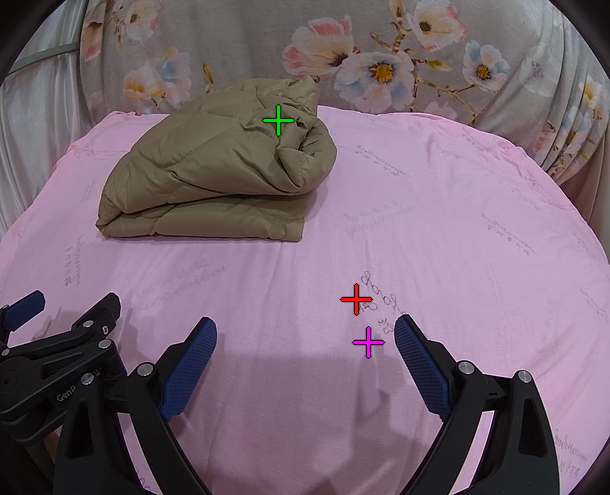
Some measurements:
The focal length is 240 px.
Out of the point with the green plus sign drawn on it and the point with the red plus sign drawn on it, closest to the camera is the point with the red plus sign drawn on it.
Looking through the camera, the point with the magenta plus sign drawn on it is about 14.2 cm away.
